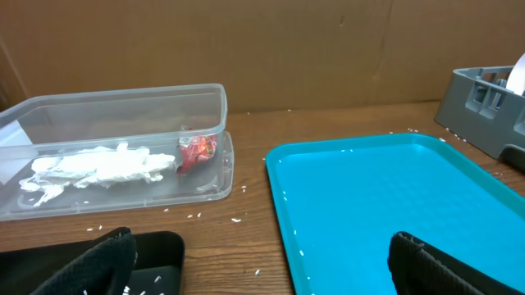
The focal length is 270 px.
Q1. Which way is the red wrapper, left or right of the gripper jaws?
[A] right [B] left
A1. [B] left

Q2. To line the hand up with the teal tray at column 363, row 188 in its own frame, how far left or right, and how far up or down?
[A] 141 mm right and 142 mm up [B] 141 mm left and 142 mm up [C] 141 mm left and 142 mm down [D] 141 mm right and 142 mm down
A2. [D] 141 mm right and 142 mm down

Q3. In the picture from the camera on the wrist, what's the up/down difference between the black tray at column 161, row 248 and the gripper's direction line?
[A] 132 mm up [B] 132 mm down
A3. [B] 132 mm down

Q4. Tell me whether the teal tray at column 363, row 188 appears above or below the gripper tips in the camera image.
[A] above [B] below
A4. [A] above

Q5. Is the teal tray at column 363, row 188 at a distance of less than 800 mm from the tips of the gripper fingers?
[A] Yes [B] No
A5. [A] Yes

